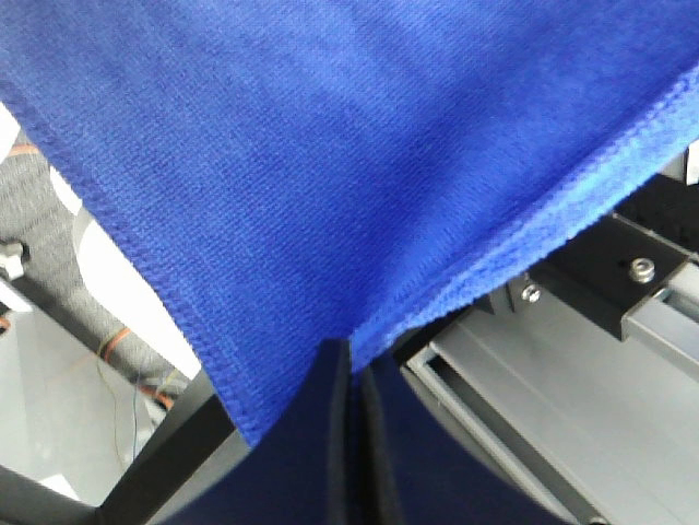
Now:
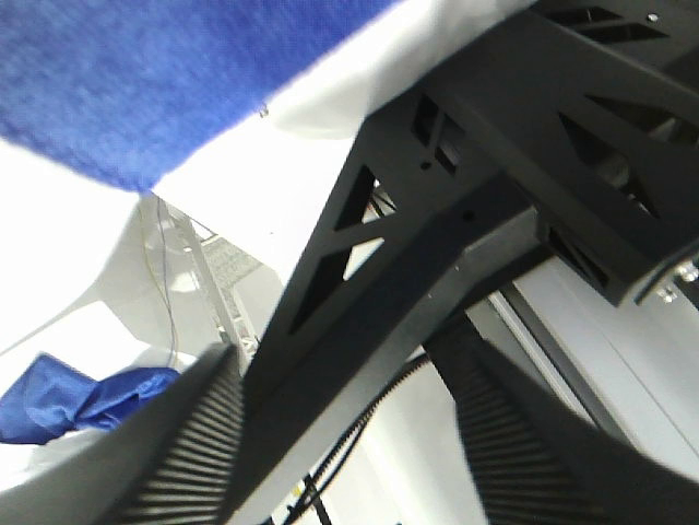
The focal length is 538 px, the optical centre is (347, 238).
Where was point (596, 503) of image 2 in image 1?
on the gripper
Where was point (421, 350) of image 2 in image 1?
hidden
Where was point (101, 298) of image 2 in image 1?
[61, 476]
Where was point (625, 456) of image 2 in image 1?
on the gripper
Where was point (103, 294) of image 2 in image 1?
[64, 473]
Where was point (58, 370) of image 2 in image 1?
out of view
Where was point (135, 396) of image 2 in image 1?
out of view
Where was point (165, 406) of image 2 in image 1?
on the gripper
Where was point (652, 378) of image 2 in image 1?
[571, 414]
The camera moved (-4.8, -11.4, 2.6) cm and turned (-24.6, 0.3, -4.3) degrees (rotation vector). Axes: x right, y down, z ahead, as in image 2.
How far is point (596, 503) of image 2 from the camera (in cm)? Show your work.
Same point in image 1: it moves with the camera, so can't triangulate
Estimated depth ~ 6.2 cm
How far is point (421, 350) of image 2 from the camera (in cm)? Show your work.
Same point in image 1: hidden, so can't triangulate
Estimated depth ~ 38.0 cm
